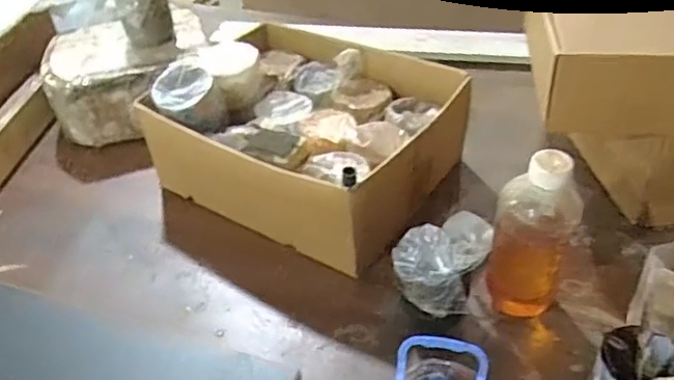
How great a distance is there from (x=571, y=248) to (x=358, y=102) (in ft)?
0.96

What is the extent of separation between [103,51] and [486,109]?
55.1 cm

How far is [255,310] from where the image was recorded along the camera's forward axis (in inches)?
24.95

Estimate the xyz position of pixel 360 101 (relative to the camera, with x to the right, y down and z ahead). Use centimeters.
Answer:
(2.8, -10.6, 75.1)

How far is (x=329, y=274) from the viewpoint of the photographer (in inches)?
26.24

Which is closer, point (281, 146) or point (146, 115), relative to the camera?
point (281, 146)

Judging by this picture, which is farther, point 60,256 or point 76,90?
point 76,90

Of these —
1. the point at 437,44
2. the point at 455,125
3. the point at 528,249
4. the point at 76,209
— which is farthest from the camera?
the point at 437,44

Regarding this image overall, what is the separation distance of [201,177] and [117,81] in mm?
195

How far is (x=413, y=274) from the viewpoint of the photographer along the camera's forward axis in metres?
0.55

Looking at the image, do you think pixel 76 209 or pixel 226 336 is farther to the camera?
pixel 76 209

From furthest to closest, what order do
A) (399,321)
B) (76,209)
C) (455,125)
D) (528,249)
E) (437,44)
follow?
(437,44) > (76,209) > (455,125) > (399,321) > (528,249)

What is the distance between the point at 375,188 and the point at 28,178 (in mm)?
498

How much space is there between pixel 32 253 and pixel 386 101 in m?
0.45

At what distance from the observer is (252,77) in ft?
2.46

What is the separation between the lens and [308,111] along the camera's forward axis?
29.22 inches

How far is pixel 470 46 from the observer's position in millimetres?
942

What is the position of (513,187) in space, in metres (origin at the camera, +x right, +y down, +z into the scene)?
(0.150, -0.002, 0.531)

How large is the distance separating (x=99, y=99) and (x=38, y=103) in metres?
0.12

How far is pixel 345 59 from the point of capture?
77.6 cm

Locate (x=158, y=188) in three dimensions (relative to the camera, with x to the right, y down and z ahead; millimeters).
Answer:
(-225, -2, 787)

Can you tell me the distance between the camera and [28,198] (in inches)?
31.27

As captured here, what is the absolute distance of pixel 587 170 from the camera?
2.478ft
